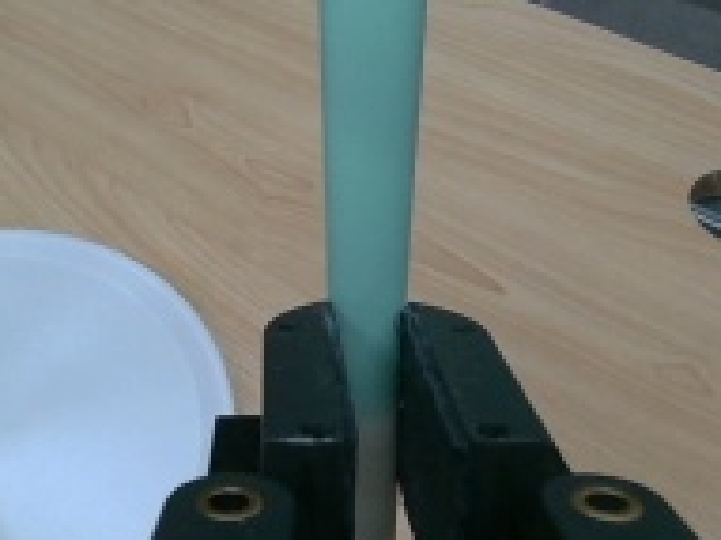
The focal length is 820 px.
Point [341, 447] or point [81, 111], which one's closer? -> Point [341, 447].
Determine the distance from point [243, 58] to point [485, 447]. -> 384 mm.
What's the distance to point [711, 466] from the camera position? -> 286 mm.
